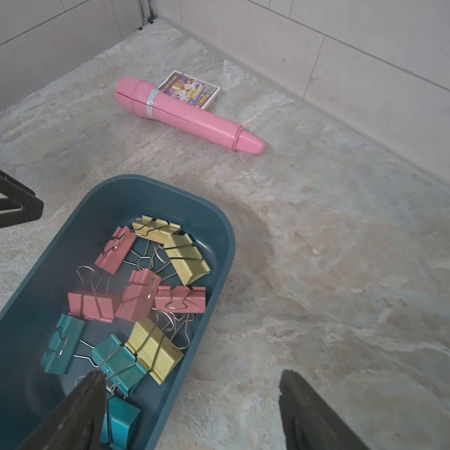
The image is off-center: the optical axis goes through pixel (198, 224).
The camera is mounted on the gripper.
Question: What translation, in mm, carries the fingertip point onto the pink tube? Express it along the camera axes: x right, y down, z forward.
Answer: (-77, -241, 271)

